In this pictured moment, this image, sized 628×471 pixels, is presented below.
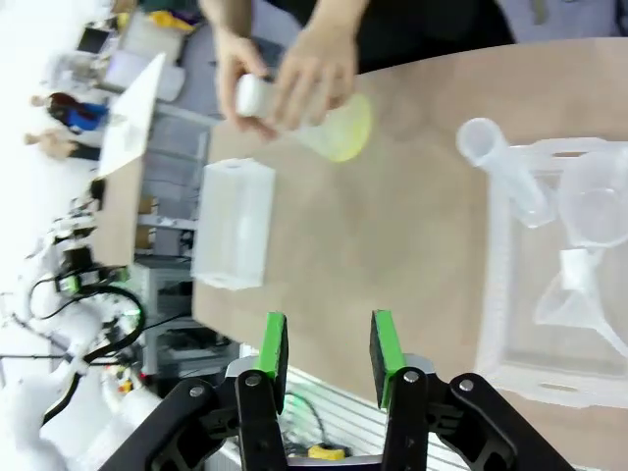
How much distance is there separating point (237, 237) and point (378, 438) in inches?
23.16

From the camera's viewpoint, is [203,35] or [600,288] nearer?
[600,288]

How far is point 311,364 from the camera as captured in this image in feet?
2.170

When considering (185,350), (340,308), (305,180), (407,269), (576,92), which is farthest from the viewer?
(185,350)

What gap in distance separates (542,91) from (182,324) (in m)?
1.940

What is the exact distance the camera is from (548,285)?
391mm

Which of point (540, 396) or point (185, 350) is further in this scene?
point (185, 350)

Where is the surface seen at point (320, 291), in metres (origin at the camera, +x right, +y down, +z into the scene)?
(0.009, 0.099, 0.664)

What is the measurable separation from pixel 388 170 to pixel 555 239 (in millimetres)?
297

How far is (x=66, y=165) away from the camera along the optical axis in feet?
12.498

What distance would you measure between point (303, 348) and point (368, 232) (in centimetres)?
26.8

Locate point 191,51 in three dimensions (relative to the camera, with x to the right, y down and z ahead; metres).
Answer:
(-1.446, -2.191, 3.580)

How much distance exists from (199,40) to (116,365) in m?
3.454

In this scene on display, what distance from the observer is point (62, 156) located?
3510mm

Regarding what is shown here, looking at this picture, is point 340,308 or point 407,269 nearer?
point 407,269

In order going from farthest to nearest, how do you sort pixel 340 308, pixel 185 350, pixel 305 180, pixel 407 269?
pixel 185 350
pixel 305 180
pixel 340 308
pixel 407 269

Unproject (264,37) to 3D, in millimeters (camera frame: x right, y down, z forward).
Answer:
(-386, -1515, 2362)

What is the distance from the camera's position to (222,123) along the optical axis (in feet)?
3.228

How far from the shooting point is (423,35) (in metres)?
0.529

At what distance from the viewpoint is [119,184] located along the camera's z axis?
71.49 inches

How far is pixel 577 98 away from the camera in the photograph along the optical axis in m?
0.369

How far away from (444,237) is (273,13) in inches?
101.01

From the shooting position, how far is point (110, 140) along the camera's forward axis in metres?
2.148
